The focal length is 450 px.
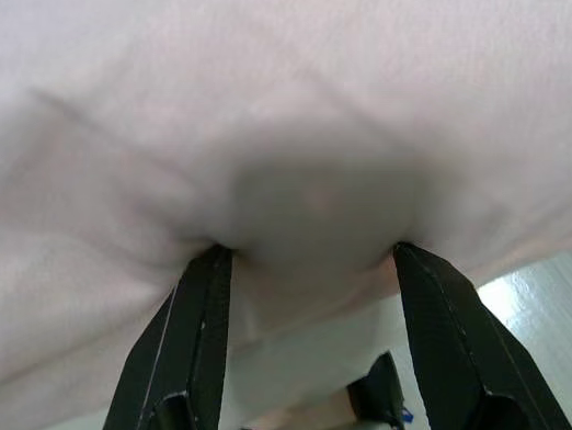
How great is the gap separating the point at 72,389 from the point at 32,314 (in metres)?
0.02

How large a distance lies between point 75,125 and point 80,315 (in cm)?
4.3

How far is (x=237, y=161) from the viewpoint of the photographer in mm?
79

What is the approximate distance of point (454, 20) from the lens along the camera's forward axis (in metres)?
0.08

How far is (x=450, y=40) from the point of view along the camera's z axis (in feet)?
0.26

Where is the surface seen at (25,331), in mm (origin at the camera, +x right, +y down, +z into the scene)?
(-54, 24, 92)

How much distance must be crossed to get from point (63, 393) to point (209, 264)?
0.139ft

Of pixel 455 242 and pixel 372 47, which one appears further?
pixel 455 242

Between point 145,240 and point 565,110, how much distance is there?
86mm

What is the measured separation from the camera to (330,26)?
0.07 m

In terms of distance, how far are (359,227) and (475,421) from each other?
0.135 ft

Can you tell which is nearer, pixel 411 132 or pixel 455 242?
pixel 411 132

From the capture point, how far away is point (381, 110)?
0.257 feet

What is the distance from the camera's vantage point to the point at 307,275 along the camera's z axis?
0.09m

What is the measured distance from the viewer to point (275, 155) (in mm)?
79

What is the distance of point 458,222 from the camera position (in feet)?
0.34

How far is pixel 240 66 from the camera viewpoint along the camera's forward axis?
71 mm

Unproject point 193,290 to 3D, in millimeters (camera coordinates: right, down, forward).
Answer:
(-18, 14, 86)

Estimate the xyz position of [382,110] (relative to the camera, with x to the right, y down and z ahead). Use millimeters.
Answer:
(17, -19, 78)
